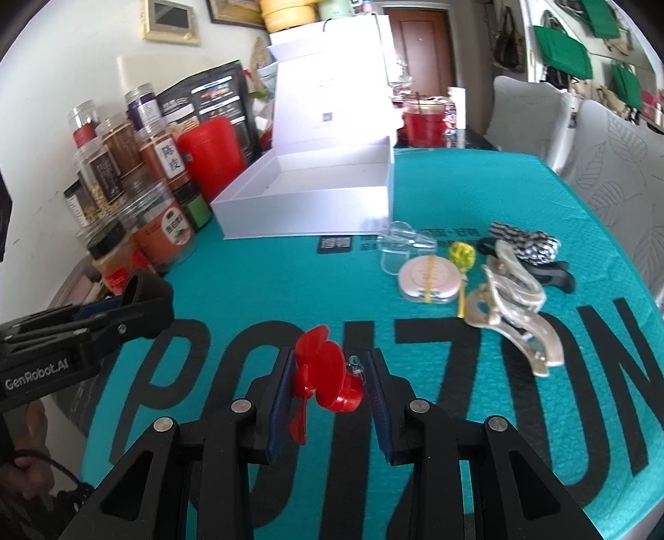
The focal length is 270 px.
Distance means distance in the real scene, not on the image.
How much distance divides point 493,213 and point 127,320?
0.371 metres

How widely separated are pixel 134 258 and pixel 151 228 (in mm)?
44

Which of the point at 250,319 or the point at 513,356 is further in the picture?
the point at 250,319

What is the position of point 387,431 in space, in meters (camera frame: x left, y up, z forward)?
(-0.017, -0.049, 0.069)

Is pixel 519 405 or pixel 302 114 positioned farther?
pixel 302 114

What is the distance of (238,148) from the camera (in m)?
0.405

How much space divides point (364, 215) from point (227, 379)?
0.680ft

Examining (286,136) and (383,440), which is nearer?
(383,440)

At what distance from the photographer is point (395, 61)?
2794 millimetres

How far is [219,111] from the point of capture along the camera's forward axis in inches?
17.14

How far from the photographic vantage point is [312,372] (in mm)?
99

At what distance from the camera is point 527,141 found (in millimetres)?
593

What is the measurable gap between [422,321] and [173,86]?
23.39 inches

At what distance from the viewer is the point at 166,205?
287 mm

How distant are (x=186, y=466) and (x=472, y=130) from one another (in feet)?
2.831

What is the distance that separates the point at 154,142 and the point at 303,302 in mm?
322

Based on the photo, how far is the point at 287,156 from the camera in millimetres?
465

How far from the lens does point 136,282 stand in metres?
0.139

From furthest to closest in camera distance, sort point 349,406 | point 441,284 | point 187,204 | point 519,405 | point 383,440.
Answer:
point 187,204 → point 441,284 → point 519,405 → point 349,406 → point 383,440

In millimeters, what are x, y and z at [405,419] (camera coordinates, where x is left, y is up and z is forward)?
(-24, -47, 73)

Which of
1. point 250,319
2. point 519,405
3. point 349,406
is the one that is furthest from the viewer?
point 250,319

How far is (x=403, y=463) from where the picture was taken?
6.2 centimetres

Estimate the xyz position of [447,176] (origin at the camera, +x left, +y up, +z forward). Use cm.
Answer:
(-18.0, 14.8, 36.9)
